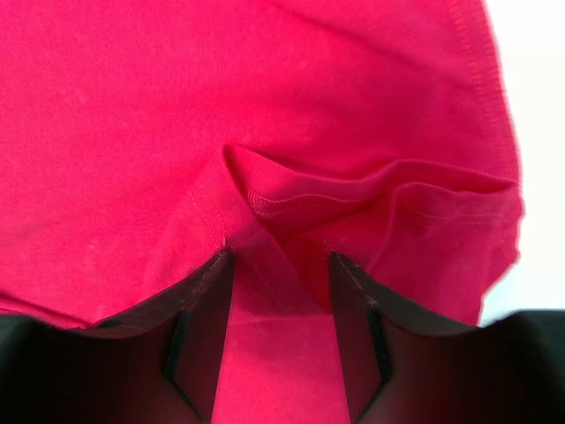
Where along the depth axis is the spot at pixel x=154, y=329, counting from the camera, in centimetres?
about 7 centimetres
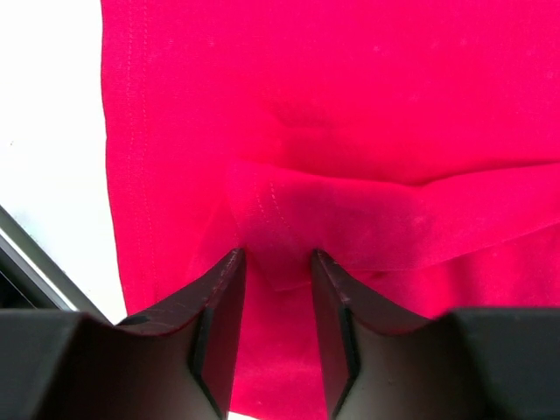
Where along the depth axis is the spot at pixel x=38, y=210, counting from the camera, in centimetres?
about 18 centimetres
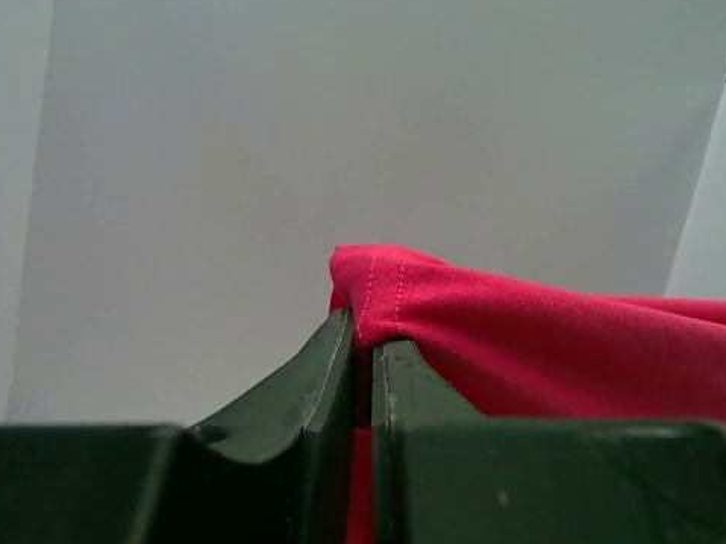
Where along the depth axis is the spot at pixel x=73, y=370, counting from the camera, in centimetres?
about 96 centimetres
